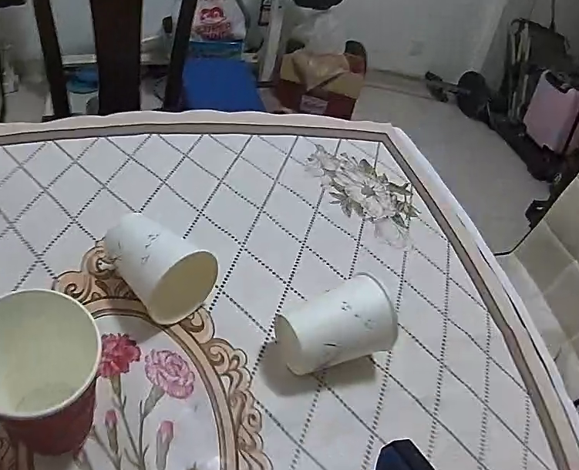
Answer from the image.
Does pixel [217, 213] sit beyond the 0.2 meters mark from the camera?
Yes.

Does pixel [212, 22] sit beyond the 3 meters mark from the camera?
No.

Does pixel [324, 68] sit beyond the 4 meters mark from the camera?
No.

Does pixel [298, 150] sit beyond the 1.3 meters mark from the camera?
No.

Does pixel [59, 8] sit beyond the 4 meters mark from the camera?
No.

